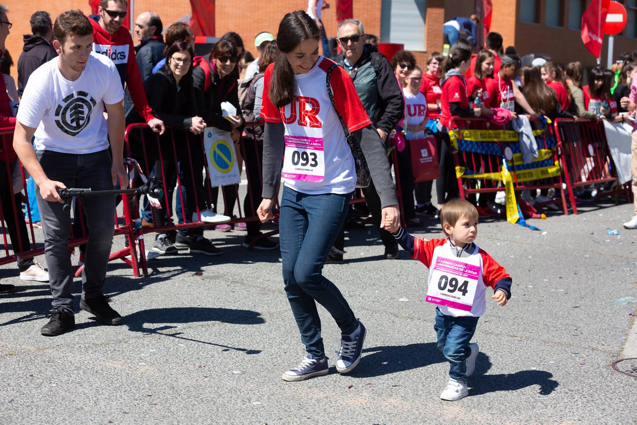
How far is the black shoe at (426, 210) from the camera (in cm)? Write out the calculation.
Edge pixels: (416, 209), (437, 210)
Actual span across the line of sight ≈ 27.6 cm
Span in the image = √((437 − 416)² + (210 − 209)²) = 21 px
Focal length ≈ 800 px
Distance from the camera = focal length × actual span / span in the image = 800 × 27.6 / 21 = 1051.4 cm
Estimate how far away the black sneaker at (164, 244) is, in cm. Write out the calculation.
Edge pixels: (152, 249), (177, 249)
Actual span across the line of sight ≈ 24.0 cm
Span in the image = 177 − 152 = 25 px
Distance from the camera = focal length × actual span / span in the image = 800 × 24.0 / 25 = 768.0 cm
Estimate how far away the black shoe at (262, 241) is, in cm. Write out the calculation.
Edge pixels: (242, 243), (278, 243)
Actual span across the line of sight ≈ 35.3 cm
Span in the image = 278 − 242 = 36 px
Distance from the camera = focal length × actual span / span in the image = 800 × 35.3 / 36 = 784.4 cm
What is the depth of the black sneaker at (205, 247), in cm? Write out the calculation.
Edge pixels: (189, 246), (220, 251)
Actual span across the line of sight ≈ 30.1 cm
Span in the image = √((220 − 189)² + (251 − 246)²) = 31 px
Distance from the camera = focal length × actual span / span in the image = 800 × 30.1 / 31 = 776.8 cm
